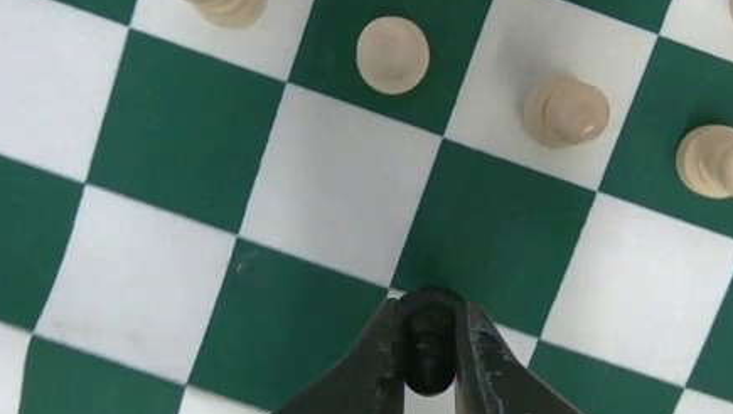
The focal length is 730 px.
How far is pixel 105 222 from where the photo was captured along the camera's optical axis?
174mm

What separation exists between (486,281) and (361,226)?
31 mm

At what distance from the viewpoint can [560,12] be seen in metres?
0.158

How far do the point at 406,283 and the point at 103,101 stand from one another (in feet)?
0.262

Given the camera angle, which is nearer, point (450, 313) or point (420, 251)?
point (450, 313)

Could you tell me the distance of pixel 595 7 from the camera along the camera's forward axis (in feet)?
0.516

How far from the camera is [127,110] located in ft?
0.560

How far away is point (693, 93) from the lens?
0.516 ft

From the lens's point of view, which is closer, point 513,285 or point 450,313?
point 450,313

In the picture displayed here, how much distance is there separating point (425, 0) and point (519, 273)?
65 mm

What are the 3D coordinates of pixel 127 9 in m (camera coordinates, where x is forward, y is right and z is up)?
(0.168, -0.052, 0.044)

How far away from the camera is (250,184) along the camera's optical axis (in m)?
0.170

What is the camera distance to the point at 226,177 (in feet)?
0.558

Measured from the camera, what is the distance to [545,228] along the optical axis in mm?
164

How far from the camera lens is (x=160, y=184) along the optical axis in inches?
6.76

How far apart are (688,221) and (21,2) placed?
0.518ft

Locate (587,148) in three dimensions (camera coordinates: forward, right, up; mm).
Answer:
(161, 50, 13)

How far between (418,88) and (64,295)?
9.6 centimetres

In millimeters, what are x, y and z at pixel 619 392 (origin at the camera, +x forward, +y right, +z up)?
(167, 60, -44)

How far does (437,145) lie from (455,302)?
37 millimetres
